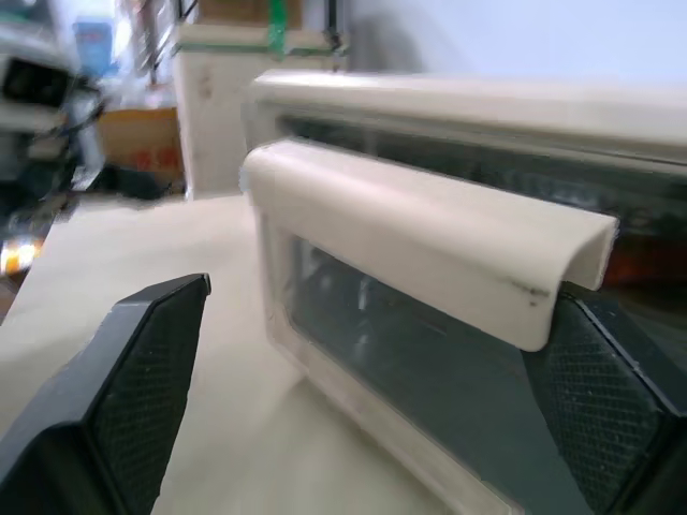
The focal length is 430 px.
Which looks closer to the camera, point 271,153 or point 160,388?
point 160,388

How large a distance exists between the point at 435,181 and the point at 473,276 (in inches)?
1.46

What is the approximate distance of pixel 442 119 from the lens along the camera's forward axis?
0.457 feet

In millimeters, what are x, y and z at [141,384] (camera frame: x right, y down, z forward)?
(-31, 20, 67)

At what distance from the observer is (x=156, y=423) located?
72mm

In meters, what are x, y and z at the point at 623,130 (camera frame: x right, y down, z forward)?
(0.068, -0.030, 0.100)

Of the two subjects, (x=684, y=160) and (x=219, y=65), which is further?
(x=219, y=65)

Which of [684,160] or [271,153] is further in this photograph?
[271,153]

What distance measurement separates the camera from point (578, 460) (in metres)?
0.072

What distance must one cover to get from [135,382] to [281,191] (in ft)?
0.306

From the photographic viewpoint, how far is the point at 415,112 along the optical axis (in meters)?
0.146

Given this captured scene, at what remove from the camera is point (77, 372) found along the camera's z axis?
6.0 centimetres

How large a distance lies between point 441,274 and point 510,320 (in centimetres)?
1.9

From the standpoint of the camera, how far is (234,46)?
2.772 ft

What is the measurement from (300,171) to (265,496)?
0.551ft

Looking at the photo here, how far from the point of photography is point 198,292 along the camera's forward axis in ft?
0.321

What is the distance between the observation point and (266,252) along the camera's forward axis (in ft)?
0.811

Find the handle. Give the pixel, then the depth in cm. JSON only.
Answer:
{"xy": [429, 247], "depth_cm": 10.1}
